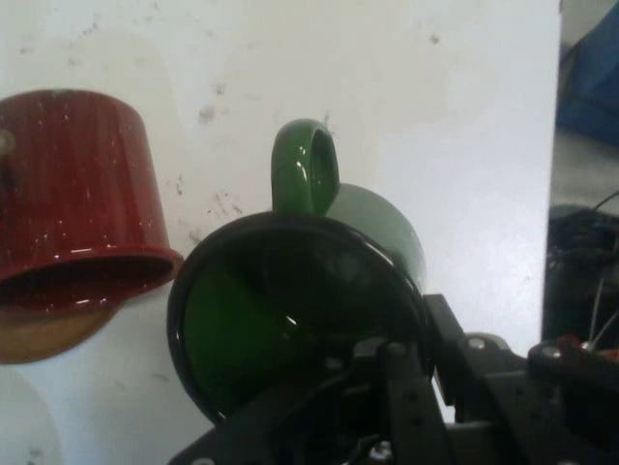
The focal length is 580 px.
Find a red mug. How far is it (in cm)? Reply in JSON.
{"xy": [73, 185], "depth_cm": 26.5}
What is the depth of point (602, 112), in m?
0.808
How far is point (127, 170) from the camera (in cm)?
29.3
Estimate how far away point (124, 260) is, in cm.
33.6
